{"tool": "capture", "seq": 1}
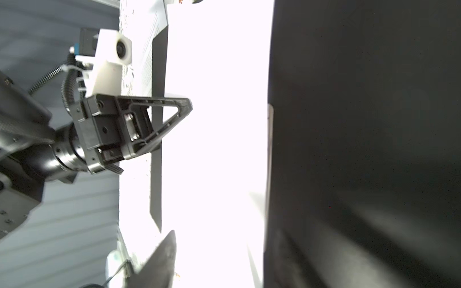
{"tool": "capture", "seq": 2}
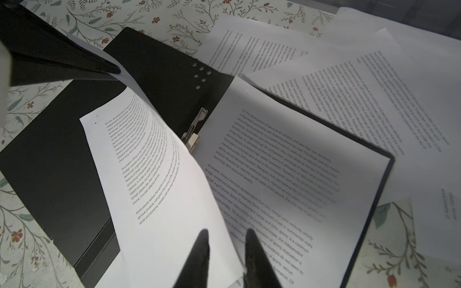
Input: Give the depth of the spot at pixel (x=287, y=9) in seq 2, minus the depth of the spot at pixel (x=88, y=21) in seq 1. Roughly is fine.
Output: -240 mm
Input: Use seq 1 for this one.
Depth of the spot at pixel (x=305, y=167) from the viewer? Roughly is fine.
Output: roughly 118 mm
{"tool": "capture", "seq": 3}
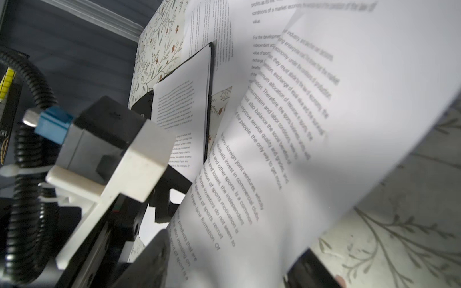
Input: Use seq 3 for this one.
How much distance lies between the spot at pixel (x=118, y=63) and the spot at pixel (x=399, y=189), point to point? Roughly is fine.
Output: roughly 866 mm
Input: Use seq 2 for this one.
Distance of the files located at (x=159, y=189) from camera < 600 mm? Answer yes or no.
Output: yes
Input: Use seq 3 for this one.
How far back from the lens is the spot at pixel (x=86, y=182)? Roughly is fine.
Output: roughly 93 mm
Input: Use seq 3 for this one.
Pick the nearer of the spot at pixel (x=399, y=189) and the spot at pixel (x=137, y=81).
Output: the spot at pixel (x=399, y=189)
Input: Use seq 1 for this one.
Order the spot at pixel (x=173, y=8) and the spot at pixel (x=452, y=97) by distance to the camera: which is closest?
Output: the spot at pixel (x=452, y=97)
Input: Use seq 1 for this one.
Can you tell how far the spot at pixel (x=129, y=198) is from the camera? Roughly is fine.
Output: roughly 552 mm
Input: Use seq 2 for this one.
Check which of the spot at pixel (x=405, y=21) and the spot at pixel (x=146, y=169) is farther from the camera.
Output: the spot at pixel (x=405, y=21)
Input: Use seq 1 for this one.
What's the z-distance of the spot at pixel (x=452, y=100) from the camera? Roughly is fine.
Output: roughly 70 mm
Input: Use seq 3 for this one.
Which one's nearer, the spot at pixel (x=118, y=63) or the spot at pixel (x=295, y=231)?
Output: the spot at pixel (x=295, y=231)
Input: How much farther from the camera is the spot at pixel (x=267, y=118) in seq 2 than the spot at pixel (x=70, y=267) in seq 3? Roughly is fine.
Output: 152 mm
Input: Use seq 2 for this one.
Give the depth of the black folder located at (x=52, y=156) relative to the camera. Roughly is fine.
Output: roughly 291 mm
